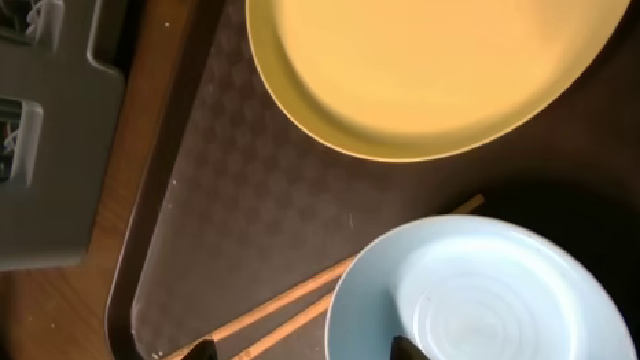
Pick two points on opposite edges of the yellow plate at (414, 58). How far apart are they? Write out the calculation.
True span ≈ 16.3 cm
Opposite edges: (257, 65), (587, 65)
Span in the image = 587 − 257 = 330 px
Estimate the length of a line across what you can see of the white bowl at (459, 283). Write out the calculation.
True span ≈ 11.7 cm
Opposite edges: (327, 336), (631, 340)
Span in the image = √((631 − 327)² + (340 − 336)²) = 304 px
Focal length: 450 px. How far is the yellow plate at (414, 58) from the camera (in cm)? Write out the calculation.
Depth = focal length × true span ÷ span in the image = 450 × 16.3 ÷ 330 = 22.2 cm
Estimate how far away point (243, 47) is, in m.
0.281
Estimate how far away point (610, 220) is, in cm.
19.3
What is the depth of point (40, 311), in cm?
40.5
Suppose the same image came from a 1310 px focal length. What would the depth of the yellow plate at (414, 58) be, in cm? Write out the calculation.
Depth = focal length × true span ÷ span in the image = 1310 × 16.3 ÷ 330 = 64.7 cm
